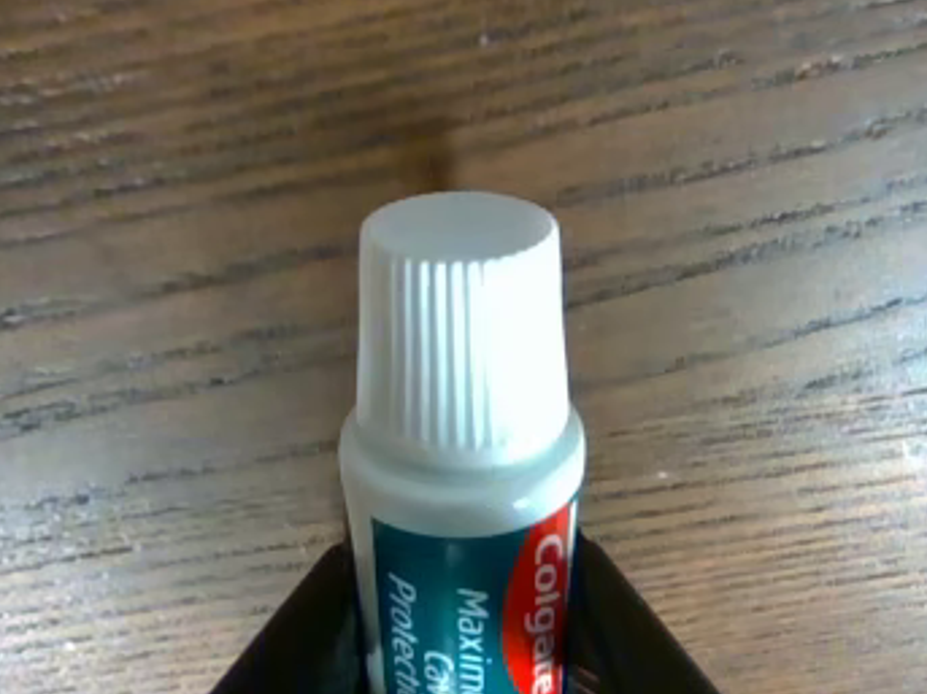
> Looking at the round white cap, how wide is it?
1.6 cm
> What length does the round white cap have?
2.3 cm
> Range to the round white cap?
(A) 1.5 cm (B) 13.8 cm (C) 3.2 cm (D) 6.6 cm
(D) 6.6 cm
